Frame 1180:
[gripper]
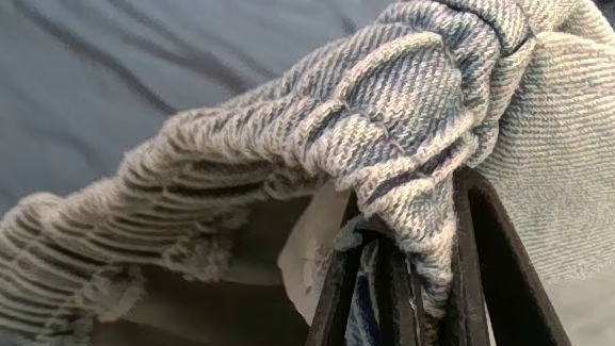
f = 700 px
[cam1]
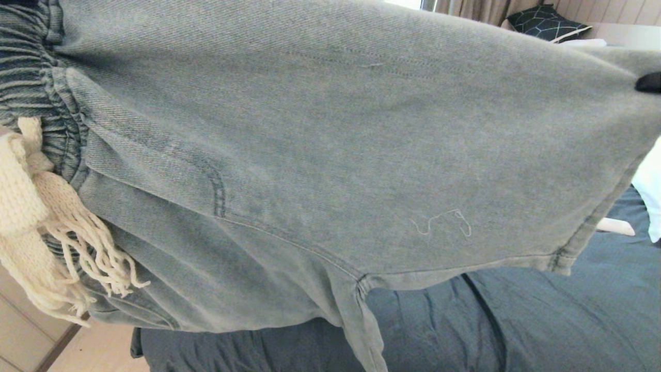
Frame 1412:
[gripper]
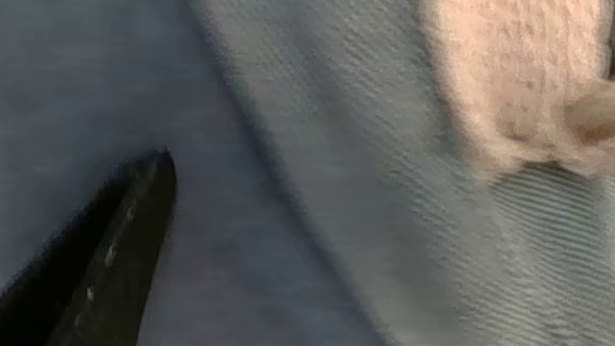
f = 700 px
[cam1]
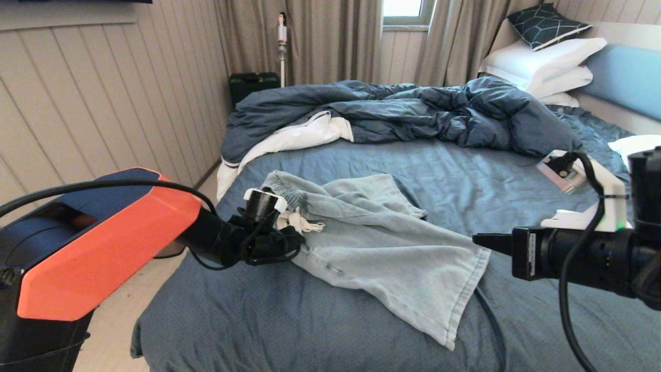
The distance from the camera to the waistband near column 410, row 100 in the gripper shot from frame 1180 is 12 cm.
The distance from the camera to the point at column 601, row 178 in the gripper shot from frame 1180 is 16 cm.
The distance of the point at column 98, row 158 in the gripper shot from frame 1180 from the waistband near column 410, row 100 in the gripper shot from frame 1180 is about 59 cm.
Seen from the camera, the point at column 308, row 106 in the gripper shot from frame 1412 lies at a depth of 12 cm.
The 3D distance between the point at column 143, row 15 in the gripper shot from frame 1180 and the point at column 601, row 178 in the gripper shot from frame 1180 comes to 70 cm.
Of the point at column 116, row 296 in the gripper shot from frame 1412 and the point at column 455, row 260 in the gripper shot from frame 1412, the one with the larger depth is the point at column 455, row 260 in the gripper shot from frame 1412.
